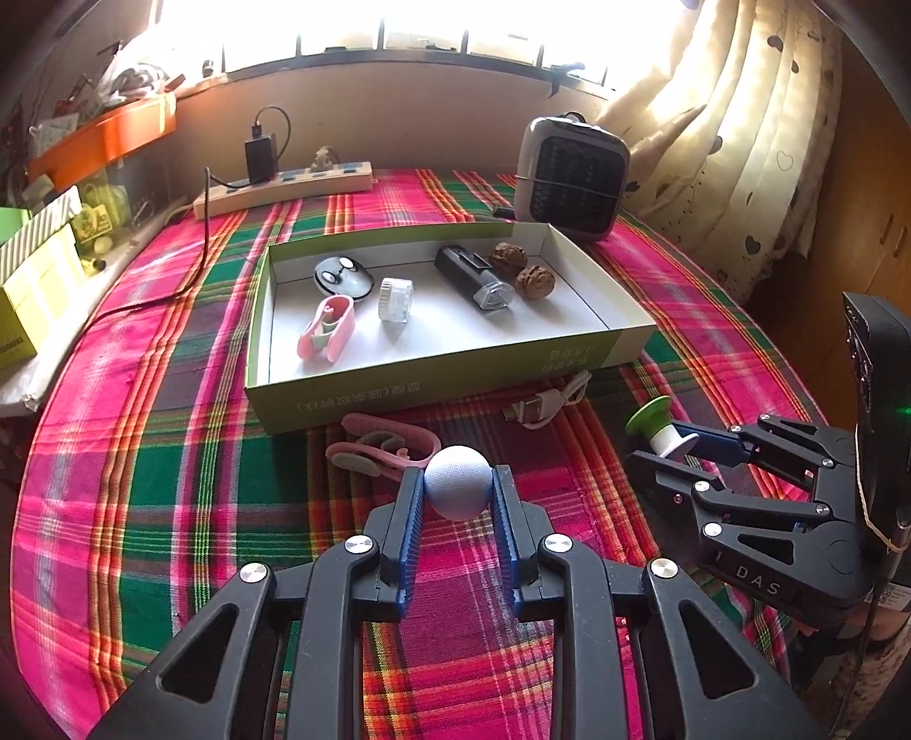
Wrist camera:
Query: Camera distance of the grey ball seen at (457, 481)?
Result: Maybe 0.109 m.
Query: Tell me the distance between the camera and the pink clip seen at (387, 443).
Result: Its depth is about 0.153 m.
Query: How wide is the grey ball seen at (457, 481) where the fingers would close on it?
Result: Maybe 0.022 m.
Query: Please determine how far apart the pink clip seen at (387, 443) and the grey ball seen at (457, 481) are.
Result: That's roughly 0.054 m.
